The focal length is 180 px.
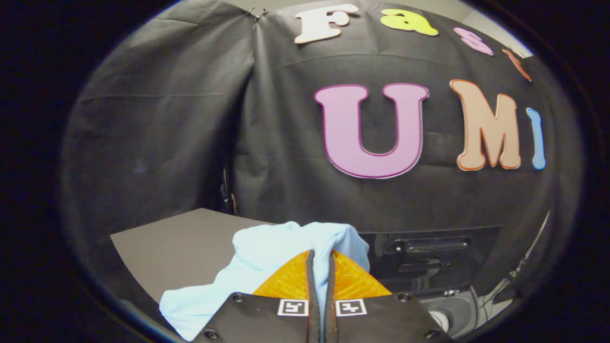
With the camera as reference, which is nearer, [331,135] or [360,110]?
[360,110]

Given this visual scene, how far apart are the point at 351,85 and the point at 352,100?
0.05 meters

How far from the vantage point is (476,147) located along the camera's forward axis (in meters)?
0.30

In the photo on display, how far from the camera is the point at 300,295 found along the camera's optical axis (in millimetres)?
68

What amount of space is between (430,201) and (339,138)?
324mm

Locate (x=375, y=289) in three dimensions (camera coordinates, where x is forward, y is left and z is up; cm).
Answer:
(6.8, -3.5, -7.0)

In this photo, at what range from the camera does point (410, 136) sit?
1.252 feet

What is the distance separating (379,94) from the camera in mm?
397

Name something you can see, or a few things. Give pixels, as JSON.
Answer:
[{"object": "light blue garment", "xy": [256, 260]}, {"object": "washing machine", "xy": [452, 304]}]

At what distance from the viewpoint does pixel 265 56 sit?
0.49m

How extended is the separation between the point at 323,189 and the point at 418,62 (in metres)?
0.53

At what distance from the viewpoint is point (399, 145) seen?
399mm

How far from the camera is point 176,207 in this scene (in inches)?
14.63

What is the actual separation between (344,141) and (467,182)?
38.1cm

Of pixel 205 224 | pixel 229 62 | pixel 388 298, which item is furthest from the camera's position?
pixel 229 62

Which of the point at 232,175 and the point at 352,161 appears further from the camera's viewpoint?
the point at 232,175

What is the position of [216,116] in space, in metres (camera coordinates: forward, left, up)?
(0.442, 0.255, 0.182)

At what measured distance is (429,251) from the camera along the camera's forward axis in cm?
22.8
